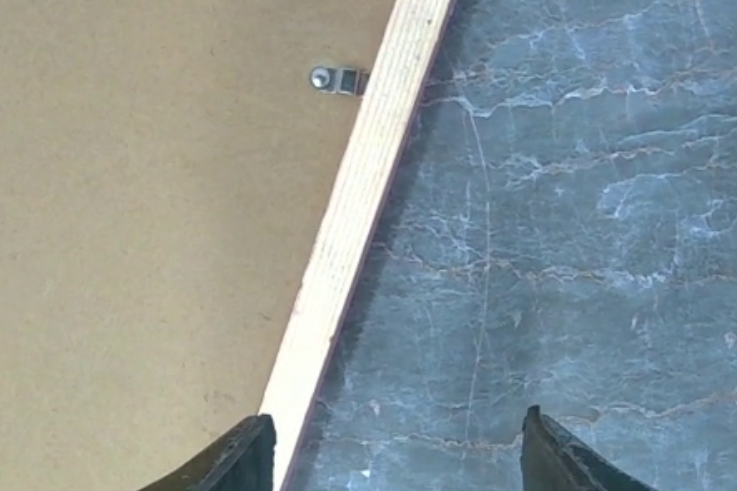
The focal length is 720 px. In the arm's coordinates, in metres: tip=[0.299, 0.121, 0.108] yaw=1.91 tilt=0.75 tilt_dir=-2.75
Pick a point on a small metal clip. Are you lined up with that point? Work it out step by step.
Small metal clip: pixel (331, 79)
Spot straight below the gripper: (412, 358)
Gap right in the image ≈ -0.026 m
Gap up in the image ≈ 0.092 m
Image right, in the arm's axes = (cos(yaw), sin(yaw)) = (cos(1.91), sin(1.91)) = (-0.333, 0.943)
Image up, in the arm's axes = (-sin(yaw), cos(yaw)) = (-0.943, -0.333)
Move = gap right × image right + gap up × image up = -0.026 × (-0.333, 0.943) + 0.092 × (-0.943, -0.333) = (-0.078, -0.055) m
New position = tip + move = (0.299, 0.121) + (-0.078, -0.055) = (0.221, 0.066) m
Distance to move = √((-0.078)² + (-0.055)²) = 0.095 m
Lined up (within 0.02 m)? 0.095 ≥ 0.02, so no
